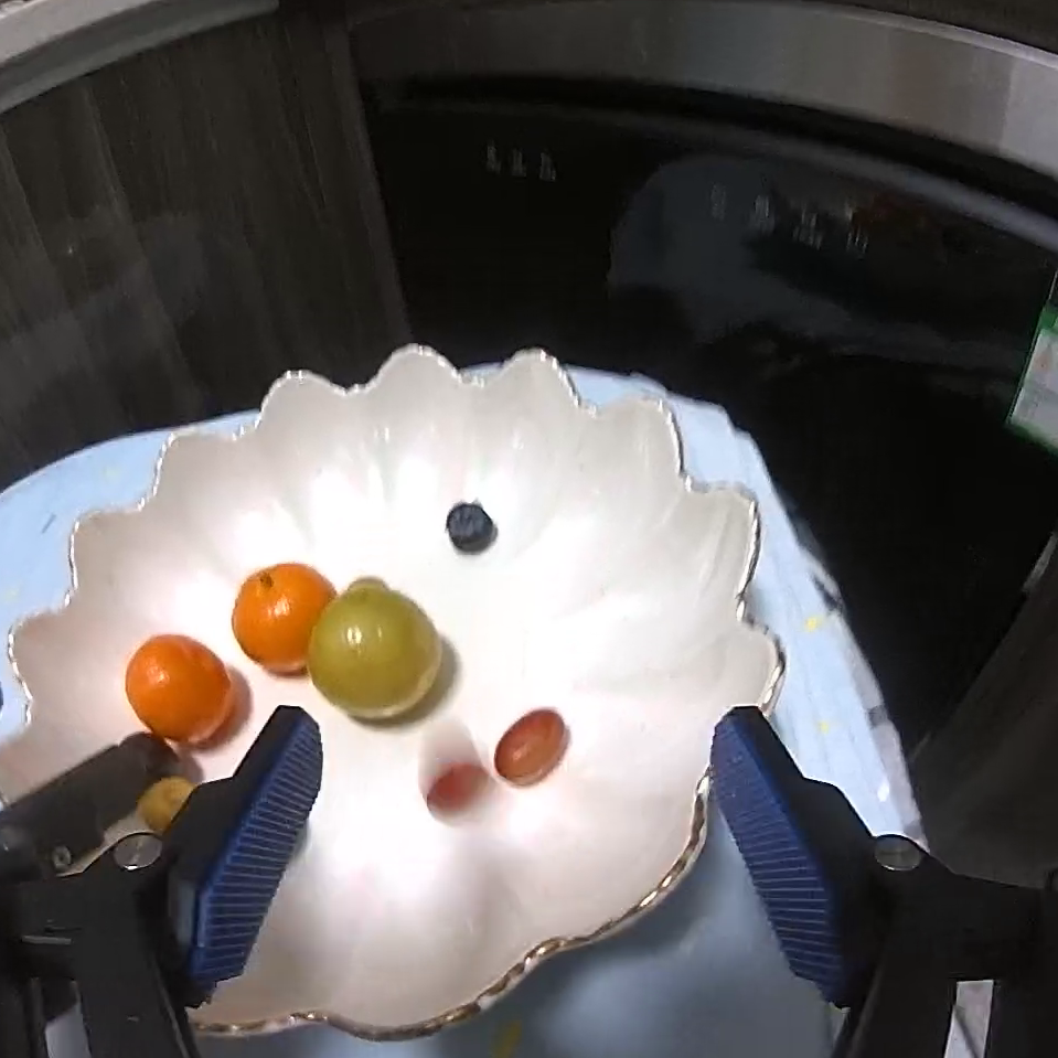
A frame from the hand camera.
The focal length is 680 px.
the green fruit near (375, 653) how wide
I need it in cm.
It measures about 5.0 centimetres.
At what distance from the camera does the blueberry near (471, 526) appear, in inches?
Maybe 11.5 inches.
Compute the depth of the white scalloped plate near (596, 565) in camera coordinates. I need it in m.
Its depth is about 0.266 metres.
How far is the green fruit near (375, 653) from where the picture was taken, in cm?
I'd say 22.2 centimetres.
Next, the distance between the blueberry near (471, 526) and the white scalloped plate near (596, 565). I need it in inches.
It's about 2.3 inches.
